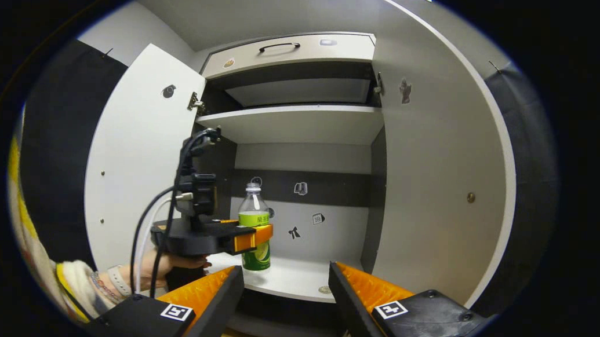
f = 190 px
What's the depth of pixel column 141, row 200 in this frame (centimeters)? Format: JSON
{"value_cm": 26.8}
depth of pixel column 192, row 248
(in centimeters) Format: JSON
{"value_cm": 16.2}
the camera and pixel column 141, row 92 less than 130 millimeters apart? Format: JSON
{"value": false}
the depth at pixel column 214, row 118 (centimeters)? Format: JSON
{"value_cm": 42.8}
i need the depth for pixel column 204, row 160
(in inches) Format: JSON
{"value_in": 19.2}
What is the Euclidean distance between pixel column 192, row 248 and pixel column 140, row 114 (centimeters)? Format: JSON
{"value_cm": 32.1}
